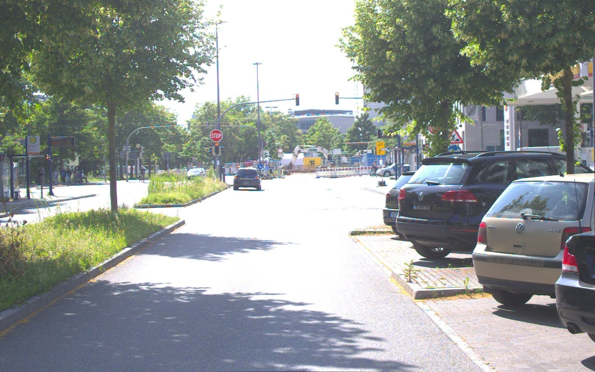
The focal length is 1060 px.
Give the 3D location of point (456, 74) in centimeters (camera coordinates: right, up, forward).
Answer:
(365, 241, 2405)

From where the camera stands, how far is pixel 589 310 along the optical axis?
7683 millimetres

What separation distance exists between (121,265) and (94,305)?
4.11m

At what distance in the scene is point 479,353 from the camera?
8834mm

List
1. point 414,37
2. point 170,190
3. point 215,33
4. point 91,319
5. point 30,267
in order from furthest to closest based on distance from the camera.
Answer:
point 170,190 > point 215,33 > point 414,37 > point 30,267 > point 91,319

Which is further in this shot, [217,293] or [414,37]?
[414,37]

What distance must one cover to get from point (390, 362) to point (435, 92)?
16253mm

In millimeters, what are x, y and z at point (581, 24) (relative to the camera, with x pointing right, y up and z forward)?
(3687, 2018, 13691)

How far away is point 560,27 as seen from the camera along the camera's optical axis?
13.3 meters

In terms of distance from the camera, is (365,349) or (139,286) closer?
(365,349)

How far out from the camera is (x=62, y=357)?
8.72 metres

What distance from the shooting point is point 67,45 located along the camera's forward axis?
1452cm

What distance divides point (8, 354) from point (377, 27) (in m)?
17.4

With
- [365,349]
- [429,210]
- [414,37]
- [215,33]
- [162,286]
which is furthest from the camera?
[215,33]

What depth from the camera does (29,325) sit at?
400 inches

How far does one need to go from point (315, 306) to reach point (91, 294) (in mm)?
2913

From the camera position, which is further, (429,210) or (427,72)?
(427,72)

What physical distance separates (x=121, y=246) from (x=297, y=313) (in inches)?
265

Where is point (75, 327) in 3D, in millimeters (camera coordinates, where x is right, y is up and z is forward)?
(-2113, -1383, 10200)

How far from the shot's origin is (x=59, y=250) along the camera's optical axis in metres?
15.6

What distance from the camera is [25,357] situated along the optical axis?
852 cm

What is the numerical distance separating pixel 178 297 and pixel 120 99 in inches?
483

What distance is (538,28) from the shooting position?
13.2m
